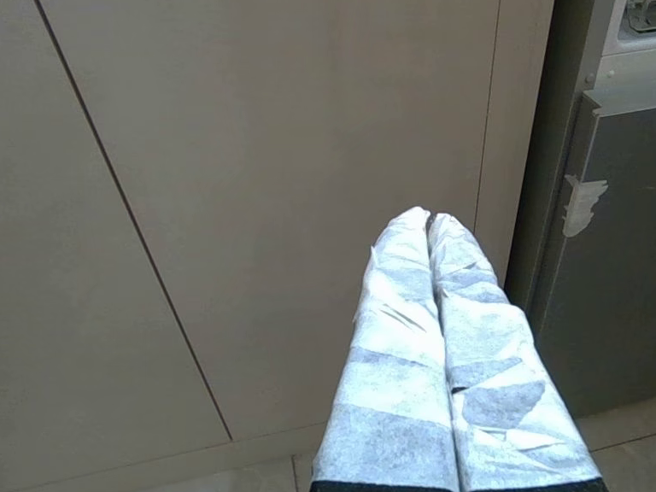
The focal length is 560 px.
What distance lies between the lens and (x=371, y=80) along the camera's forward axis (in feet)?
2.052

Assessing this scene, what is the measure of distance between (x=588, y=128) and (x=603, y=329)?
442 millimetres

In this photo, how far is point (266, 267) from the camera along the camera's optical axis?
793 millimetres

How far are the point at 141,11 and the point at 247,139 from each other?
16.8cm

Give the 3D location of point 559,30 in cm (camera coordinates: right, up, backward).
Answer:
(28.0, 26.1, -65.8)

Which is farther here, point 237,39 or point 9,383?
point 9,383

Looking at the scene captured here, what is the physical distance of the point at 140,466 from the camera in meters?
1.110

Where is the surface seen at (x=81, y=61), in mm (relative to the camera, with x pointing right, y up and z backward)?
(-231, 174, -552)

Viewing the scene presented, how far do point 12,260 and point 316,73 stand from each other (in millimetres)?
428

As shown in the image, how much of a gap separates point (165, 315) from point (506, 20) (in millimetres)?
593

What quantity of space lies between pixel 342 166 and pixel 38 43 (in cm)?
33.6

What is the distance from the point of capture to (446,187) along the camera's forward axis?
0.757m

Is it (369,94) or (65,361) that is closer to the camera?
(369,94)

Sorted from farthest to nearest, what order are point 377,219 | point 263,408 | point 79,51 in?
point 263,408 → point 377,219 → point 79,51

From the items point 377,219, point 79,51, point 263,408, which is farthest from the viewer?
point 263,408

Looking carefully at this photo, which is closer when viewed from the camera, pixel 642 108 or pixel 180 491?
pixel 642 108

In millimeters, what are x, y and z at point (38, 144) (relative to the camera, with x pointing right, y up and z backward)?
(-296, 104, -604)

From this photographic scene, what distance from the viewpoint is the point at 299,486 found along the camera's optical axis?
3.726 feet

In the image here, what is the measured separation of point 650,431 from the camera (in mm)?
1147

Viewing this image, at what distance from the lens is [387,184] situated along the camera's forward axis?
2.402ft

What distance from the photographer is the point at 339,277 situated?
83.7 cm

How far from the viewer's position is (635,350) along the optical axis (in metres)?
1.008

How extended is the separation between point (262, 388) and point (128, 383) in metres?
0.222
